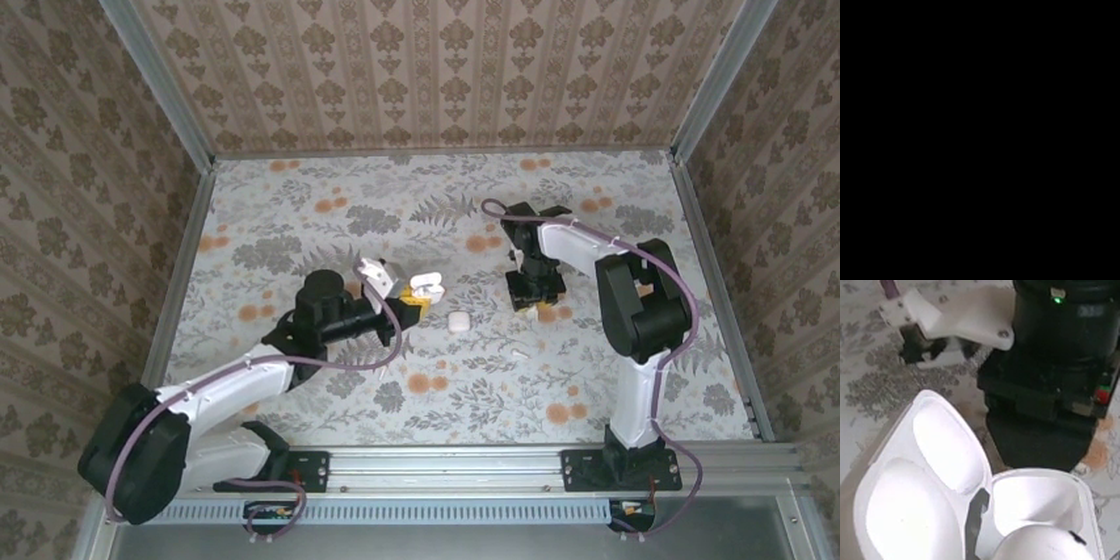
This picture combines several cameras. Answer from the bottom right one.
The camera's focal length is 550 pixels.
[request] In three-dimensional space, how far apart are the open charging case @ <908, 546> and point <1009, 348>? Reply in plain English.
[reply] In the real scene, the open charging case @ <908, 546> and point <1009, 348> are separated by 0.232 m, point to point.
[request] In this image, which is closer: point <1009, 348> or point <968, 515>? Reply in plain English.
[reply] Between point <1009, 348> and point <968, 515>, the one more in the foreground is point <968, 515>.
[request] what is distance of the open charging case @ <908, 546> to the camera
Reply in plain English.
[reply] Relative to the camera, the open charging case @ <908, 546> sits at a depth of 0.067 m.
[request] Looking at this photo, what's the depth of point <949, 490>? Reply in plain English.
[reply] Seen from the camera, point <949, 490> lies at a depth of 0.086 m.
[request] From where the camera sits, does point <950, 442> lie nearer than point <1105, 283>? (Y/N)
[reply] Y
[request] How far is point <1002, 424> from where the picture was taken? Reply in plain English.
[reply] In this image, the depth of point <1002, 424> is roughly 0.300 m.
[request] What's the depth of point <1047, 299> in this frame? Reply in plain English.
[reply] Looking through the camera, point <1047, 299> is about 0.259 m away.
